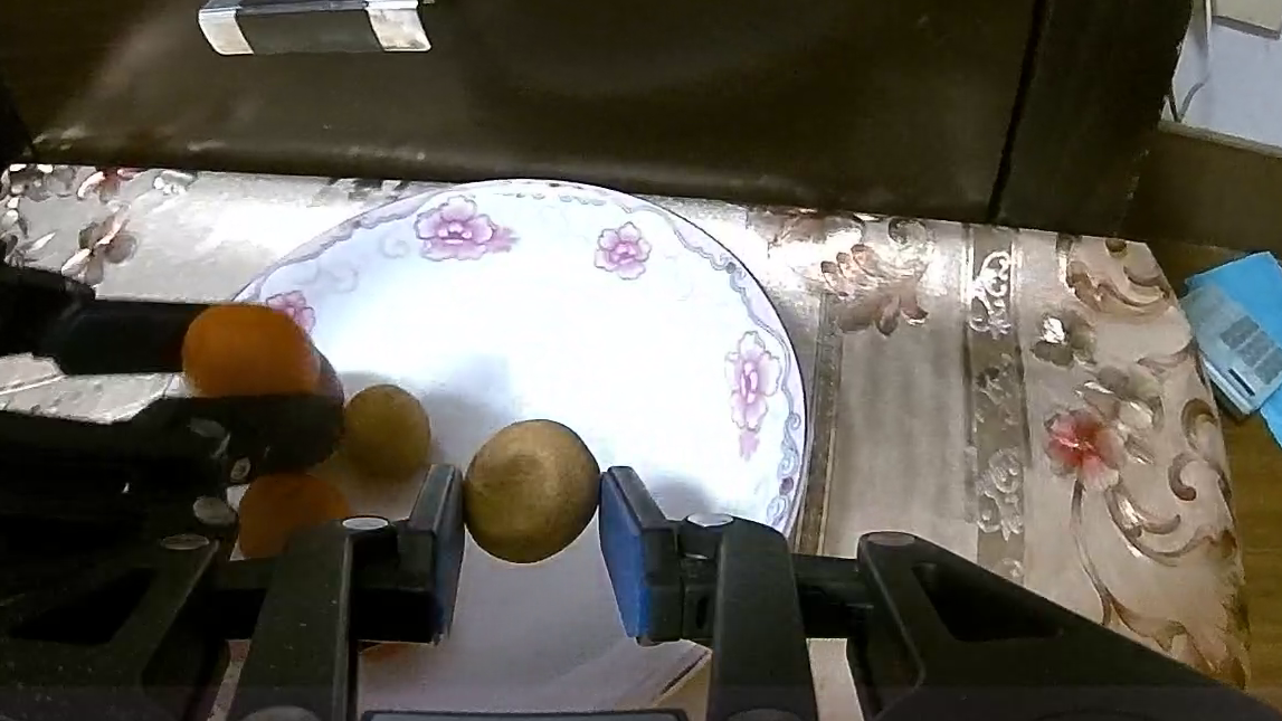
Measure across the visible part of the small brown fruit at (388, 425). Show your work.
True size ≈ 2.7 cm
Edge pixels: (379, 480), (396, 386)
Size in pixels = √((396 - 379)² + (480 - 386)²) = 96 px
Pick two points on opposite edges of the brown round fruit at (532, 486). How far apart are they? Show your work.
True size ≈ 2.4 cm
Edge pixels: (532, 420), (532, 563)
Size in pixels = 563 - 420 = 143 px
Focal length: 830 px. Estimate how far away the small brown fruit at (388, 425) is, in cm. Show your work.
Distance from the camera = focal length × true size / size in pixels = 830 × 2.7 / 96 = 23.3 cm
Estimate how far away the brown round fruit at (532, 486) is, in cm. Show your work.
Distance from the camera = focal length × true size / size in pixels = 830 × 2.4 / 143 = 13.9 cm
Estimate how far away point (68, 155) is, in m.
0.385
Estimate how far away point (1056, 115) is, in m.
0.209
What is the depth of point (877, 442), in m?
0.213
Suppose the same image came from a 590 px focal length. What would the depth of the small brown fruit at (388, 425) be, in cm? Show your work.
Distance from the camera = focal length × true size / size in pixels = 590 × 2.7 / 96 = 16.6 cm
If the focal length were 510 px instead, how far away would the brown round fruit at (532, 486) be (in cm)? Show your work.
Distance from the camera = focal length × true size / size in pixels = 510 × 2.4 / 143 = 8.6 cm
